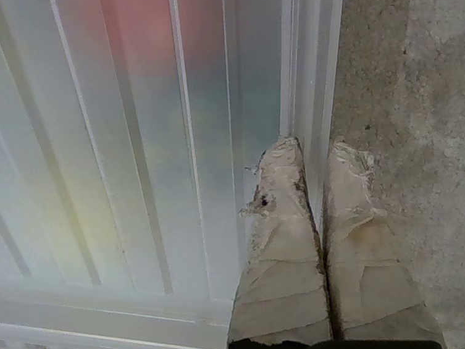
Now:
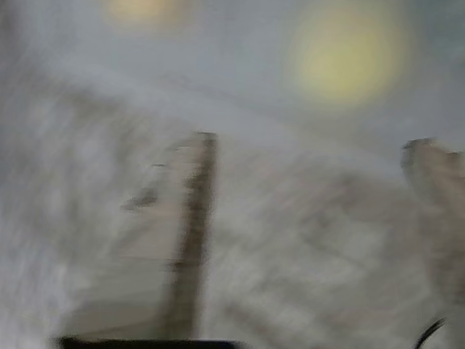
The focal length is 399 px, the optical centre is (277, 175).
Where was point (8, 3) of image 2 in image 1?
out of view
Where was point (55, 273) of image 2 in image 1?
out of view
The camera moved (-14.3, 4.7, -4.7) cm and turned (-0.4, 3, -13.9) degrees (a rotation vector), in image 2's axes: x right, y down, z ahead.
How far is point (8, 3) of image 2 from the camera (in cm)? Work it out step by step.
Match in image 1: out of view, so can't triangulate
Depth by eye ≈ 30.6 cm
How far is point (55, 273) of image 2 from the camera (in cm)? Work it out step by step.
Match in image 1: out of view, so can't triangulate
Depth by eye ≈ 49.0 cm
